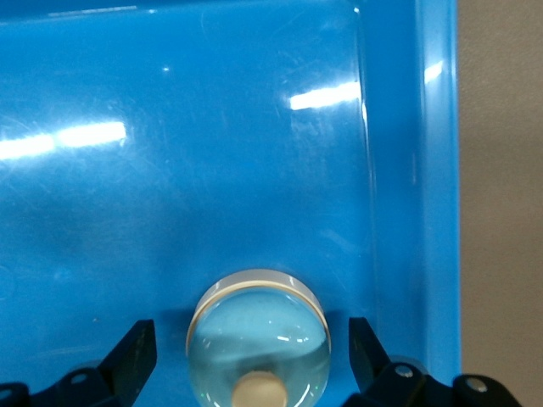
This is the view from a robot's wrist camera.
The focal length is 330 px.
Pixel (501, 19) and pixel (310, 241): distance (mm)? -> Roughly 126 millimeters in a straight line.
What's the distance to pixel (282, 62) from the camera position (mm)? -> Roughly 134 millimeters from the viewpoint.
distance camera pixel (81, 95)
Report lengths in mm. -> 136 millimeters.
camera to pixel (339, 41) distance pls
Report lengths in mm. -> The camera is 132 millimeters from pixel (339, 41).
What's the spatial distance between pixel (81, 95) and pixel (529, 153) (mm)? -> I get 199 millimeters.
